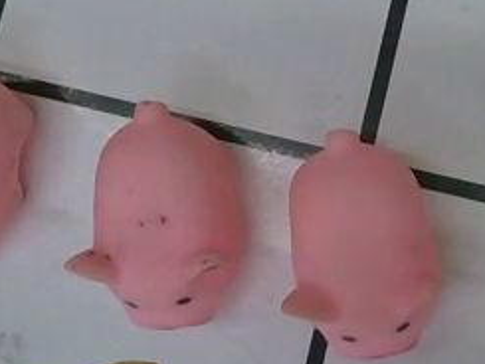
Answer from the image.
Q: Tell me the actual length of the pig located at (357, 244).
A. 4.4 cm
B. 2.3 cm
A: A
Q: need width of the pig located at (357, 244)
A. 10.4 cm
B. 3.1 cm
C. 5.7 cm
A: B
Q: Checking: how far is the pig located at (357, 244) from my camera right now?
A. 4.7 cm
B. 15.8 cm
C. 2.6 cm
D. 8.6 cm
A: B
